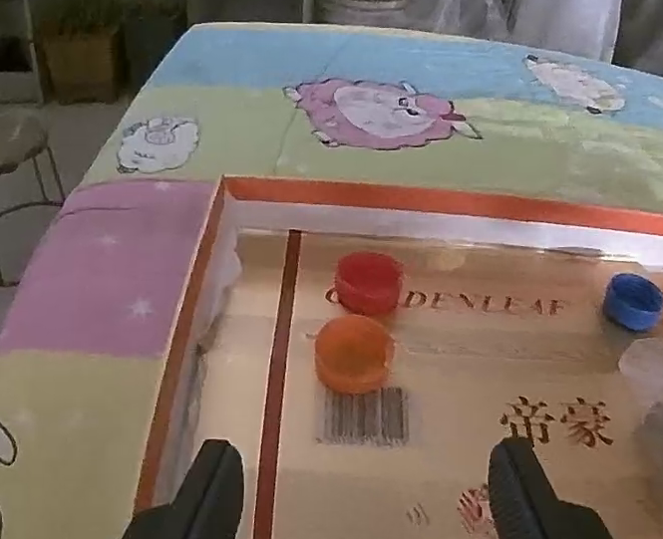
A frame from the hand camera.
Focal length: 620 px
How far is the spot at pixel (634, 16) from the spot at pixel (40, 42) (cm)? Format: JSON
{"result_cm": 170}
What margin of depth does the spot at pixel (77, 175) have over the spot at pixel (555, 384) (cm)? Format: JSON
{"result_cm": 121}
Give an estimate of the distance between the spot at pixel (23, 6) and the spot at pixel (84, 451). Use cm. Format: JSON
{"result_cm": 178}
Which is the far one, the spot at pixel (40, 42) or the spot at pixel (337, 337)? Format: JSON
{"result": "spot at pixel (40, 42)"}
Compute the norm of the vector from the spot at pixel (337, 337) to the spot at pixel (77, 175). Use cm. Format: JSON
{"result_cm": 141}
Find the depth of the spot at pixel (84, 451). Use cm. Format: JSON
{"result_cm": 21}
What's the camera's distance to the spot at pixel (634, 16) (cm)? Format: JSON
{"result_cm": 139}
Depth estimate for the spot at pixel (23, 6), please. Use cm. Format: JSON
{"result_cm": 154}
